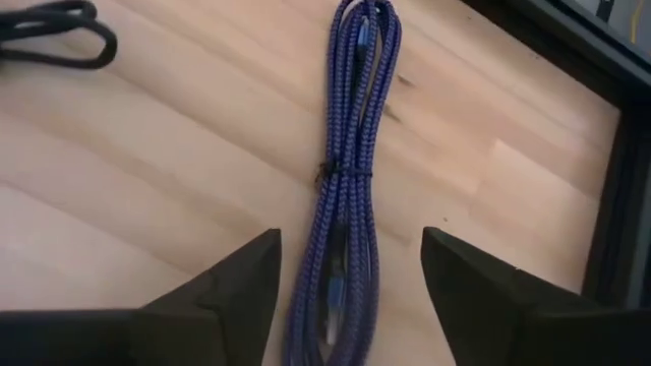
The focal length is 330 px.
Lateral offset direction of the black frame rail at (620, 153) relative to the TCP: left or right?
right

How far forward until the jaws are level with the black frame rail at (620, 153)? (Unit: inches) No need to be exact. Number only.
3

